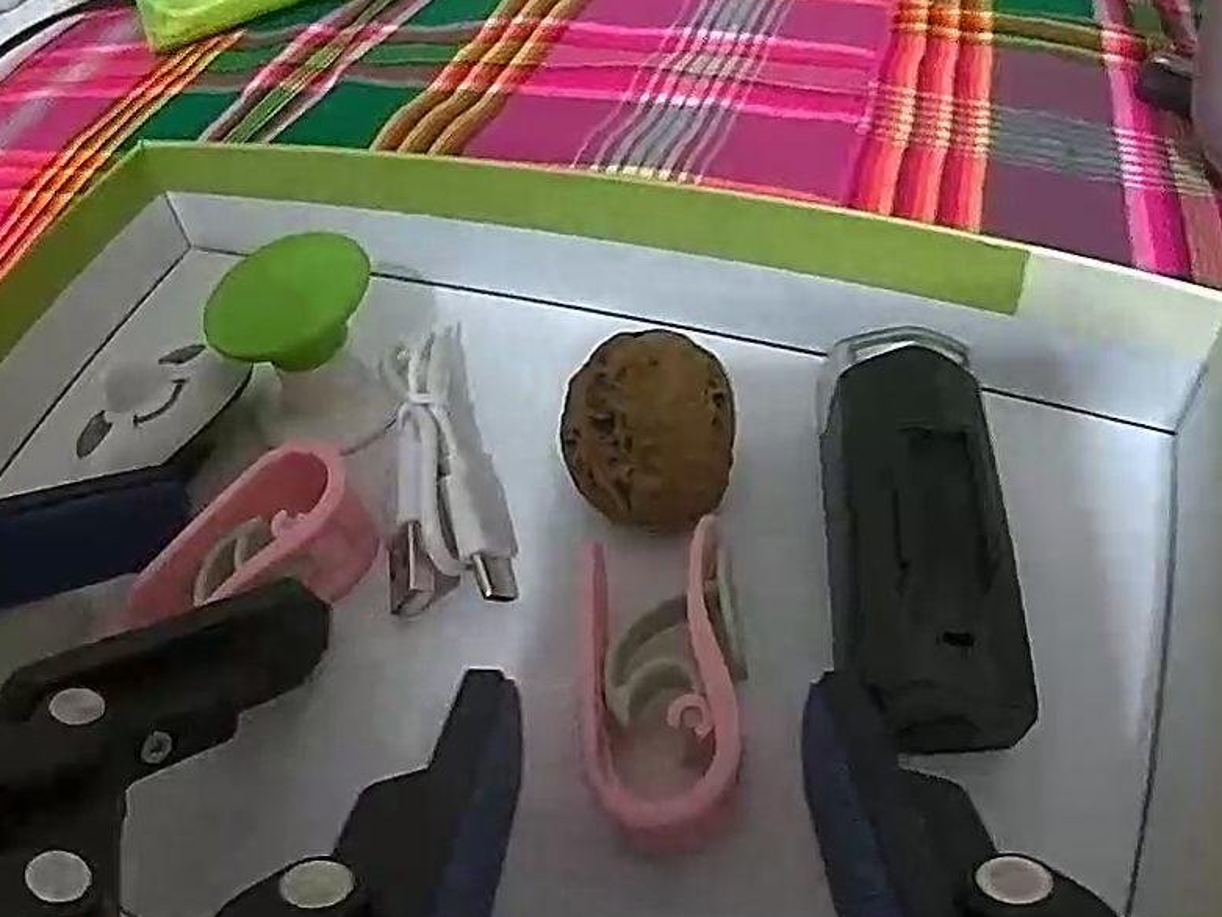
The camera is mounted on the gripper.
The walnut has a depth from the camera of 14 centimetres.
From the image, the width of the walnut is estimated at 3 centimetres.
